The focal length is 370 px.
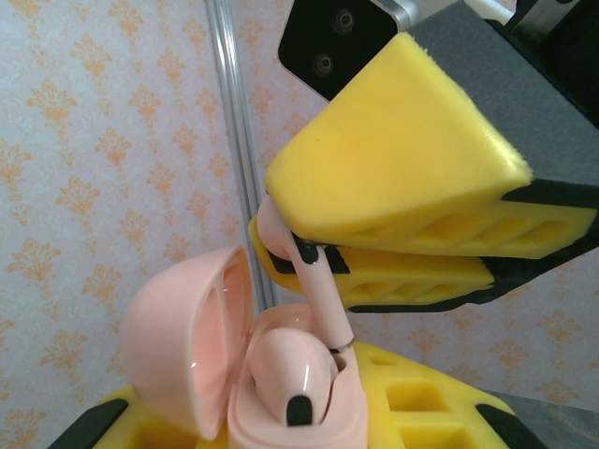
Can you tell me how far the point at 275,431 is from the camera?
52 millimetres

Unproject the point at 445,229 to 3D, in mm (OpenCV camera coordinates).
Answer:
(28, 1, 68)

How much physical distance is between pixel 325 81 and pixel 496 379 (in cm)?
70.1

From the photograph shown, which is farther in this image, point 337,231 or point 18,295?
point 18,295

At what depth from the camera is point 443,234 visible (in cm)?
6.9

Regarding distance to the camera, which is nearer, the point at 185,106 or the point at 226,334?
the point at 226,334

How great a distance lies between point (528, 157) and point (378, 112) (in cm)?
2.3

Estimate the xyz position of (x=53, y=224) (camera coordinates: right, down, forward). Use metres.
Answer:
(-0.305, -0.001, 0.461)

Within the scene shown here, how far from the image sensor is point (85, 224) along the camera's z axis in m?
0.497

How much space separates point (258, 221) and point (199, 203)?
0.633 meters

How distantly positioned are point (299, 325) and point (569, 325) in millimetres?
673

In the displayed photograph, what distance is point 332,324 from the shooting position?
0.232 ft

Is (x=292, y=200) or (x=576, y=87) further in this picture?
(x=576, y=87)

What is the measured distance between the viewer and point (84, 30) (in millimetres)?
494

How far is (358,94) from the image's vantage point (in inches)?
2.44

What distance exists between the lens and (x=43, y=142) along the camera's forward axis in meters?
0.451

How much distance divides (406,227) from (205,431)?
0.147 feet

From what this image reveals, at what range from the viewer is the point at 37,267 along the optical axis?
17.57 inches

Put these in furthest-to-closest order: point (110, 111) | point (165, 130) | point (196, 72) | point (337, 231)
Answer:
point (196, 72) > point (165, 130) > point (110, 111) > point (337, 231)

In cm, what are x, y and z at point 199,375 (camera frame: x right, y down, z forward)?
(-1.6, 2.6, 6.2)

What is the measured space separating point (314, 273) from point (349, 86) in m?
0.033

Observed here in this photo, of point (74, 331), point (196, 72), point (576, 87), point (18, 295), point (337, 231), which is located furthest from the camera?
point (196, 72)

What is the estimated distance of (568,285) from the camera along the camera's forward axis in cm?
56.3
